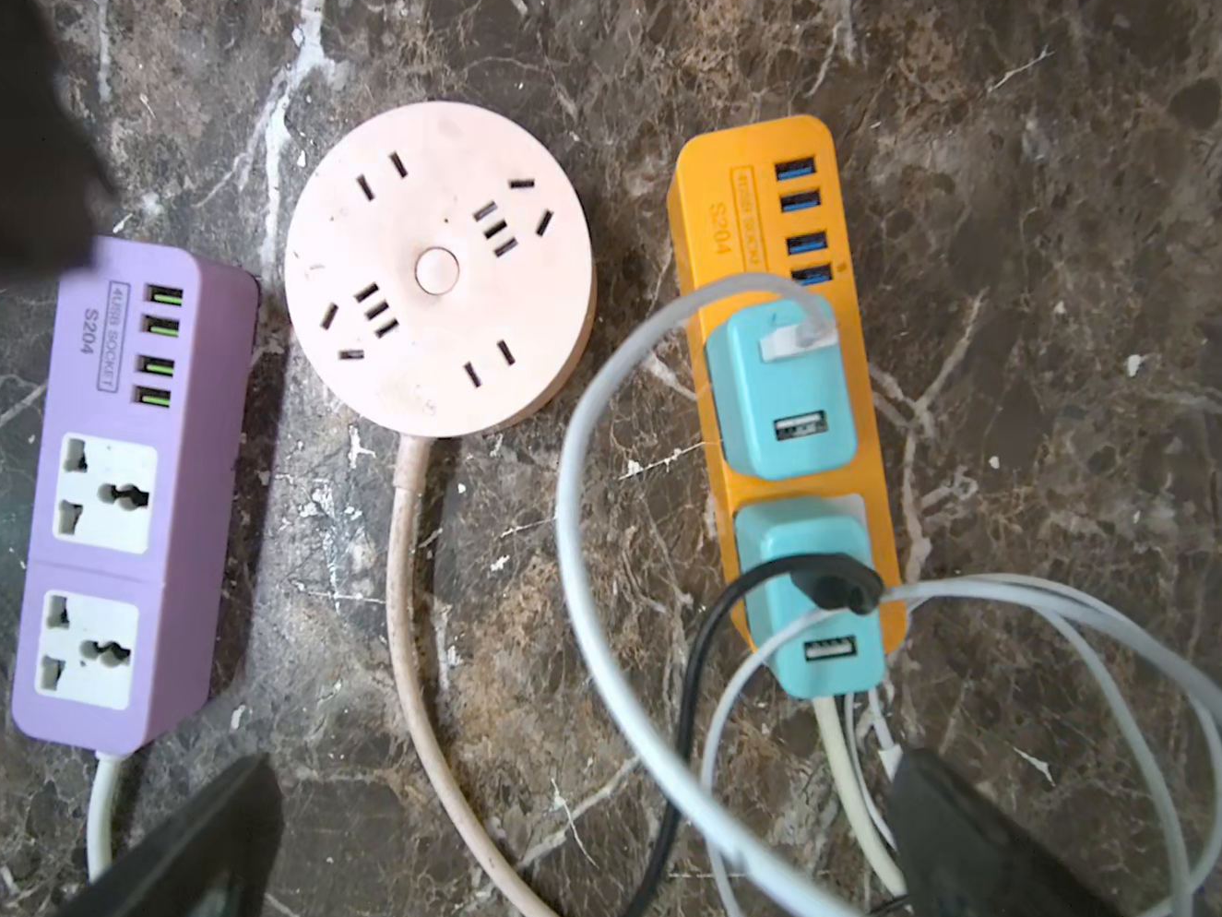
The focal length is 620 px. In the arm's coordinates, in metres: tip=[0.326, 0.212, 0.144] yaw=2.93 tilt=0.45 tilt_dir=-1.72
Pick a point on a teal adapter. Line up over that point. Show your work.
Teal adapter: at (778, 380)
Spot straight below the gripper: (589, 571)
Error right in the picture ≈ 0.046 m
Error up in the picture ≈ 0.061 m
Picture right, in the arm's axes = (cos(yaw), sin(yaw)) = (cos(2.93), sin(2.93)) = (-0.978, 0.210)
Picture up, in the arm's axes = (-sin(yaw), cos(yaw)) = (-0.210, -0.978)
Move = error right · picture right + error up · picture up = 0.046 · (-0.978, 0.210) + 0.061 · (-0.210, -0.978) = (-0.058, -0.050) m
Goal = tip + move = (0.326, 0.212) + (-0.058, -0.050) = (0.268, 0.162) m
Length of the move = √((-0.058)² + (-0.050)²) = 0.077 m
Lined up to begin with (within 0.02 m)? 0.077 ≥ 0.02, so no
